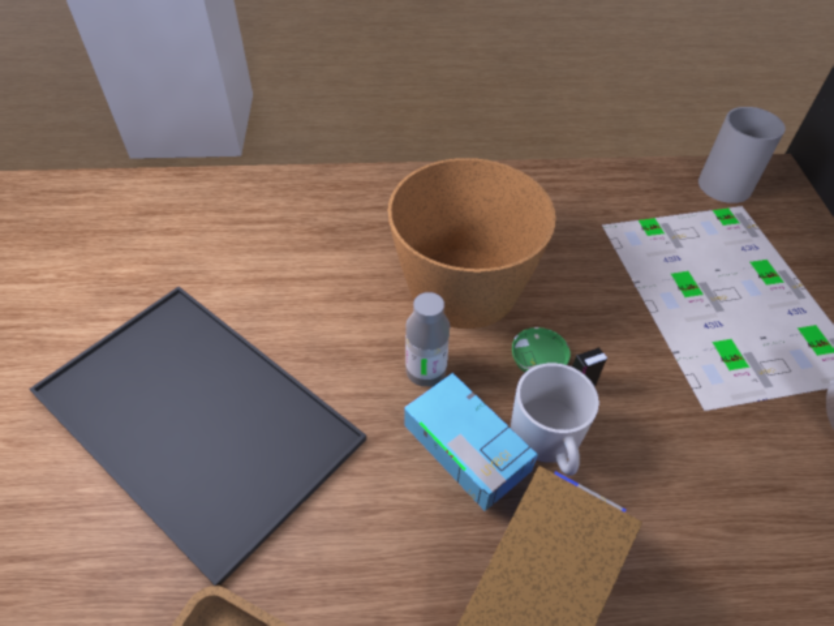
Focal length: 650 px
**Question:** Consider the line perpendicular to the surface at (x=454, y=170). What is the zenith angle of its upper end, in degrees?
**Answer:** Roughly 82 deg

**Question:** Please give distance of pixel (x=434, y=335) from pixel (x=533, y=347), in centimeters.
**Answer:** Roughly 15.5 centimeters

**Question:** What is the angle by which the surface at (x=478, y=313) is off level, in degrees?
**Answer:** Roughly 77 deg

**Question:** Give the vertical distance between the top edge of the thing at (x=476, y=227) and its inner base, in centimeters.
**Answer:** Roughly 12.5 centimeters

